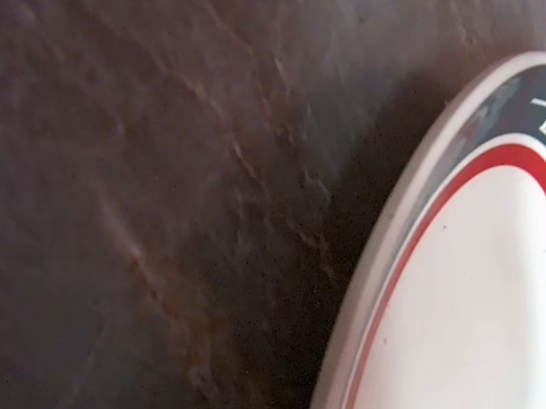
I'd like to know the distance between pixel x=111, y=238 and pixel x=309, y=215.
[1] 2 cm [2] 4 cm [3] 9 cm
[2]

Distance, pixel x=294, y=399 to pixel x=61, y=151?
[1] 3 cm [2] 6 cm [3] 1 cm
[2]

how far apart pixel x=108, y=35 and pixel x=536, y=355
[1] 16 cm [2] 11 cm [3] 25 cm [4] 7 cm
[1]

What distance is pixel x=108, y=35 from the camera at?
[1] 7 cm [2] 16 cm [3] 35 cm
[1]

Give the depth of pixel x=485, y=380 relative to the camera.
[1] 15 cm [2] 27 cm
[1]

farther from camera: pixel x=294, y=399 or pixel x=61, y=151?
[1] pixel x=294, y=399 [2] pixel x=61, y=151
[1]

